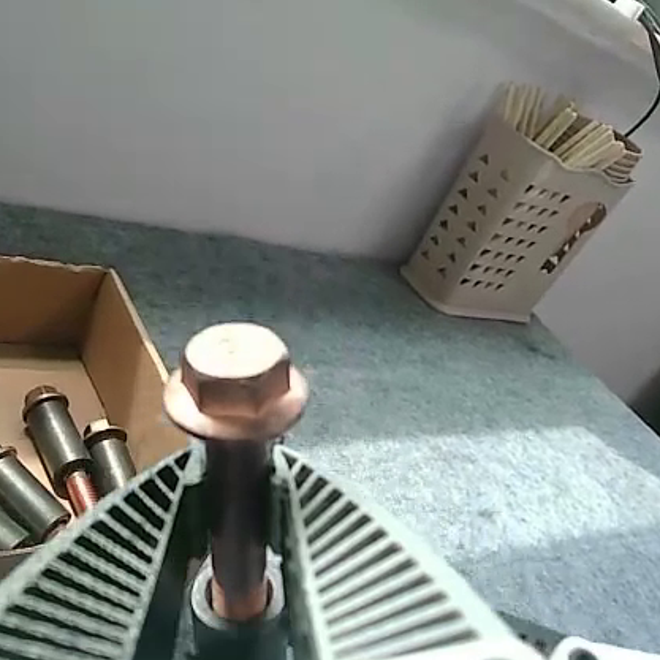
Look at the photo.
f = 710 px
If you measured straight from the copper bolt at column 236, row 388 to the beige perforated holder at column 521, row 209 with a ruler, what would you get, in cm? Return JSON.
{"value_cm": 49.0}
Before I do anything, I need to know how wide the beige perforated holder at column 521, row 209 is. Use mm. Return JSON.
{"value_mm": 121}
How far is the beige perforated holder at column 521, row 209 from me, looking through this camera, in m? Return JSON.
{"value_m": 0.538}
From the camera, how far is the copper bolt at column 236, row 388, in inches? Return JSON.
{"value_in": 4.1}
